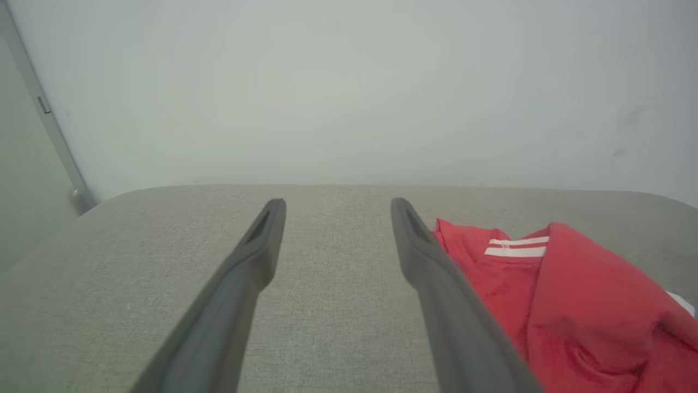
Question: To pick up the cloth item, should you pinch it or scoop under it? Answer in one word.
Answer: Pinch

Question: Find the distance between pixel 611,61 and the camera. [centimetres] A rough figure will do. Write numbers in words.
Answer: Fifty-six centimetres.

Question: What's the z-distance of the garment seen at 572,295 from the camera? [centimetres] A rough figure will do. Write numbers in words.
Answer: Seventeen centimetres.

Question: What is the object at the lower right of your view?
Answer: A crumpled red garment

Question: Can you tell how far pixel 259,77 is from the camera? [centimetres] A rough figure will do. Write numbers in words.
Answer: Fifty-six centimetres.

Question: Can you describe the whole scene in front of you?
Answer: A crumpled red piece of clothing with white stripes lies on the right side of a plain grey surface. Two dark gripper fingers reach in from the bottom of the view, and nothing is held between them. A pale, mostly bare wall stands behind the surface.

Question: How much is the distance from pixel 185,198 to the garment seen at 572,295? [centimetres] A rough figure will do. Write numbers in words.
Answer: Forty-eight centimetres.

